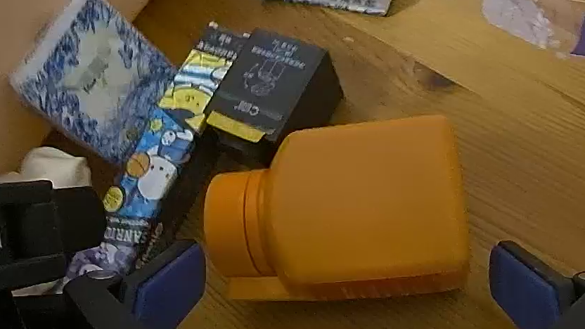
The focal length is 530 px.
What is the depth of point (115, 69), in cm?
19.2
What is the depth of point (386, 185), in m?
0.150
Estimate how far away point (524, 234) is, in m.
0.174
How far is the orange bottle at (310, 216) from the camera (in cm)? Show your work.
Actual size: about 7.9 cm
Endpoints: (205, 227), (464, 200)
Size in the image = sqrt((464 - 205)^2 + (227 - 200)^2) = 260 px
Distance from the camera = focal length * actual size / size in the image = 530 * 7.9 / 260 = 16.1 cm
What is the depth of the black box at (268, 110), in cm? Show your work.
Actual size: about 4.6 cm
Endpoints: (240, 156), (310, 44)
Size in the image = sqrt((310 - 240)^2 + (156 - 44)^2) = 132 px
Distance from the camera = focal length * actual size / size in the image = 530 * 4.6 / 132 = 18.5 cm
